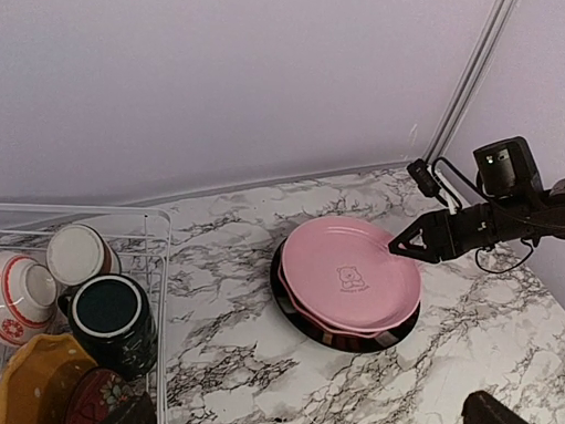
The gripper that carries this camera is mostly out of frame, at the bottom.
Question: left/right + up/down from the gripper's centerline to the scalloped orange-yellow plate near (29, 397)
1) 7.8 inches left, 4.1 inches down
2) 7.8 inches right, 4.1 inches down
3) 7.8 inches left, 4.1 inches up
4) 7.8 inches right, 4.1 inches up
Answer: 1)

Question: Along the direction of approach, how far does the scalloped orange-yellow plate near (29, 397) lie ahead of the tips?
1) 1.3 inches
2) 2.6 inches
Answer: 2)

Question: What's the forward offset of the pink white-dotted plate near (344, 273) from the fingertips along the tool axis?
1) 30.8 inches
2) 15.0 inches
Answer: 2)

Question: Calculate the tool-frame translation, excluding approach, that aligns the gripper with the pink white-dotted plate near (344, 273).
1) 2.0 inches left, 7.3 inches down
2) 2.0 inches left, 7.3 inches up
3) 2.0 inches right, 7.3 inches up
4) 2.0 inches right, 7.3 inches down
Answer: 4)

